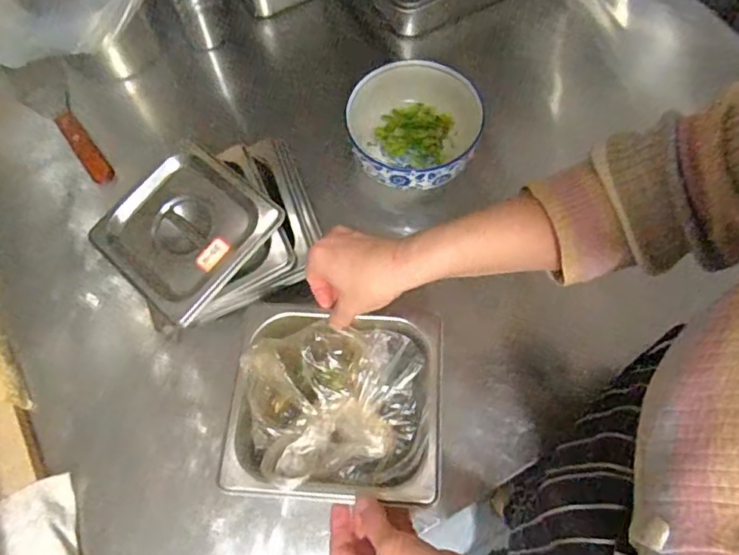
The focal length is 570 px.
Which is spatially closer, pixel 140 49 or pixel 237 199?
pixel 237 199

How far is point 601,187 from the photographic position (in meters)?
0.36

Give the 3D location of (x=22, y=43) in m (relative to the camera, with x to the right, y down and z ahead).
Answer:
(-0.382, -0.257, 0.628)

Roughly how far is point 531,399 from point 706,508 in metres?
0.32

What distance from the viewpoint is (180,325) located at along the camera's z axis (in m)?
0.58

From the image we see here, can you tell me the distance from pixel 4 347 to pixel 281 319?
315 millimetres

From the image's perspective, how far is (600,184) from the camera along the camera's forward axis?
36.2 cm

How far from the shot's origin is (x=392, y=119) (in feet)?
2.22

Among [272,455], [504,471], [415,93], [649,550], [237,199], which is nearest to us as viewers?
[649,550]

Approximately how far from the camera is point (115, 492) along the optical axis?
524mm

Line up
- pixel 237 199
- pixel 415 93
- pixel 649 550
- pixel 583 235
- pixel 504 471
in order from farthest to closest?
1. pixel 415 93
2. pixel 237 199
3. pixel 504 471
4. pixel 583 235
5. pixel 649 550

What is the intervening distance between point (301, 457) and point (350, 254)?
0.17 meters

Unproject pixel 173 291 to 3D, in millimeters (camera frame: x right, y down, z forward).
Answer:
(-203, 14, 591)

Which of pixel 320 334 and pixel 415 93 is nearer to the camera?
pixel 320 334

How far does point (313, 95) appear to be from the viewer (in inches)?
33.68

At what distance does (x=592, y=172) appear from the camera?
366 mm

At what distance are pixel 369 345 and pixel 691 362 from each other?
27.4 centimetres

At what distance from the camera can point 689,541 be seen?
0.25 m

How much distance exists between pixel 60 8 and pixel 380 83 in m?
0.37

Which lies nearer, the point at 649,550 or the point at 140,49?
the point at 649,550

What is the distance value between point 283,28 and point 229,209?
32.6 cm

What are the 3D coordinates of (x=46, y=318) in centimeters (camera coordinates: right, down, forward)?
(-35.2, 4.5, 62.2)

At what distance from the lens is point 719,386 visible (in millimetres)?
253
